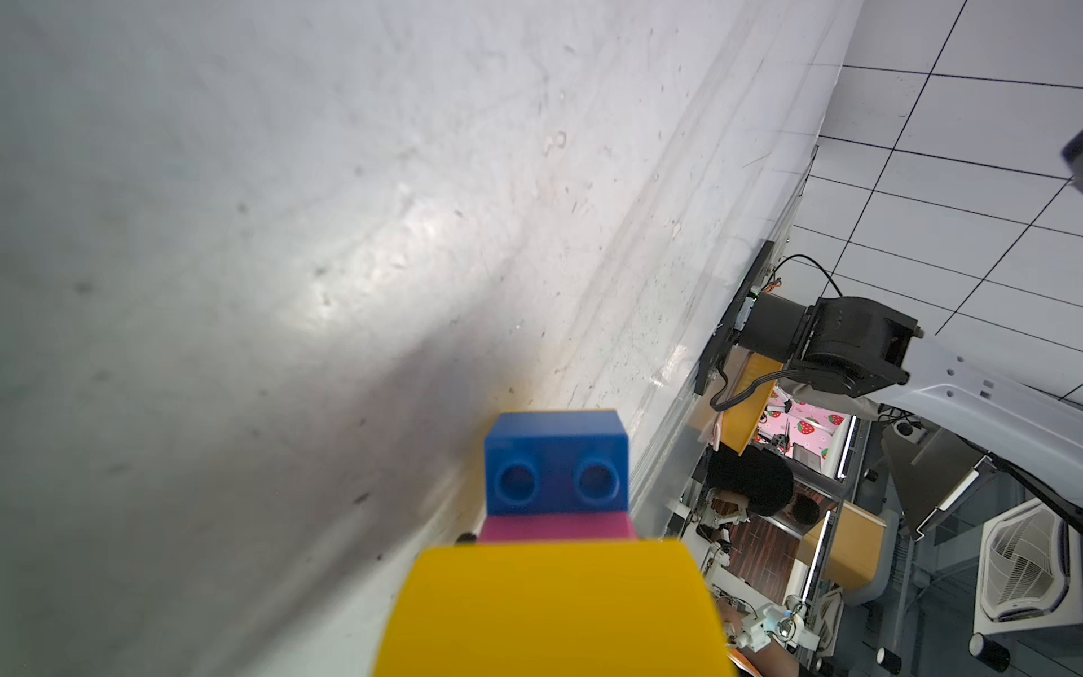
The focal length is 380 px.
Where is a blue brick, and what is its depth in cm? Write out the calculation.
Pixel: (554, 455)
Endpoints: (485, 464), (628, 460)
Apparent size = √((628 - 485)² + (464 - 460)²) = 143 px
Real size ≈ 3.1 cm
Distance from the camera = focal length · real size / apparent size = 380 · 3.1 / 143 = 8.2 cm
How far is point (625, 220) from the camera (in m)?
0.121
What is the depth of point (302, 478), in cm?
6.3
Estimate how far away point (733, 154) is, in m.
0.200
